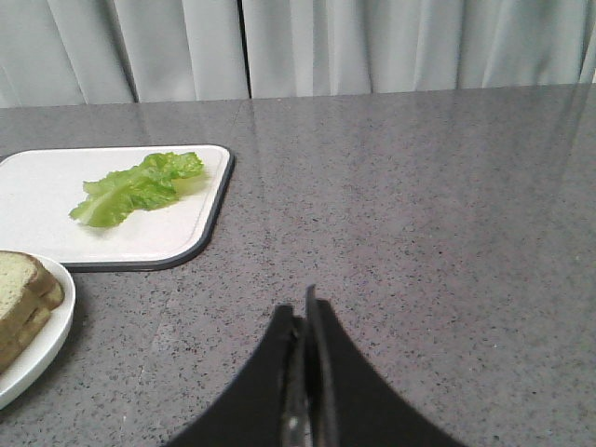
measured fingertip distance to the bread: 31 cm.
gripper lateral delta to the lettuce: Left: 18 cm.
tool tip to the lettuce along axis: 38 cm.
